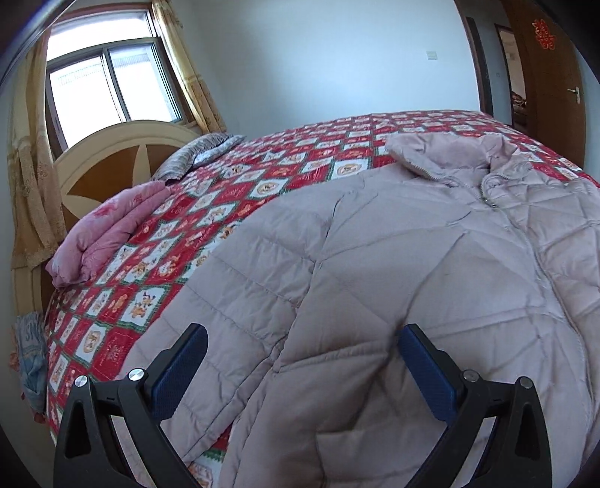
<question>what depth is the spot at (243, 109) at
Use inches.</question>
<answer>around 76.2 inches</answer>
<question>From where the camera sits, does the spot at (465, 277) lie nearer than the spot at (193, 338)? Answer yes or no.</question>
<answer>no</answer>
<question>Quick one: depth of the spot at (126, 141), in inches?</question>
<answer>around 37.5 inches</answer>
<question>Quick one: depth of the spot at (472, 351), in inches?</question>
<answer>around 3.5 inches</answer>
<question>Let me know the depth of the spot at (245, 82). Use inches.</question>
<answer>around 68.5 inches</answer>
<question>What's the as-the-crow-flies distance from the spot at (193, 338) to the spot at (465, 277), in inches?</question>
<answer>around 6.2 inches</answer>
<question>Could you estimate how far the spot at (280, 115) is from the camera, in inches?</question>
<answer>around 75.8 inches</answer>
